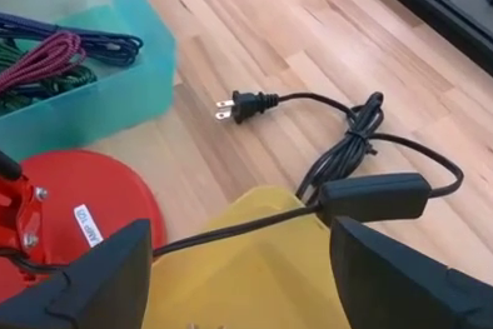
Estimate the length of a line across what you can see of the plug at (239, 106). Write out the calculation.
Physical size ≈ 4.3 cm
Edge pixels: (216, 105), (267, 109)
Apparent size = √((267 - 216)² + (109 - 105)²) = 51 px
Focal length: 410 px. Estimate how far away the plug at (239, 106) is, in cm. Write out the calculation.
Depth = focal length × physical size / apparent size = 410 × 4.3 / 51 = 34.6 cm
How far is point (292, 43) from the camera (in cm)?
39.2
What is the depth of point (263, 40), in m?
0.396
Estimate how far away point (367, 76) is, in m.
0.367
